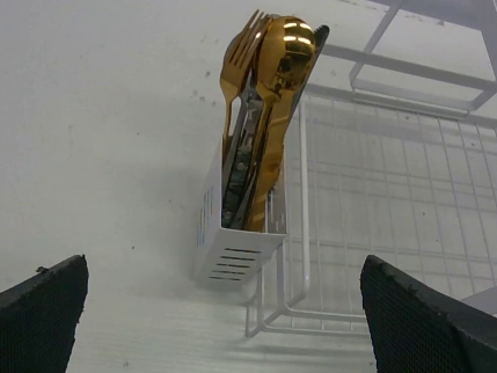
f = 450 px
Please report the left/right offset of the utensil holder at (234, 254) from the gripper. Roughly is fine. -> Right by 2 millimetres
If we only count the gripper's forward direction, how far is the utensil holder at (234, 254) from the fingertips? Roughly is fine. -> About 127 millimetres
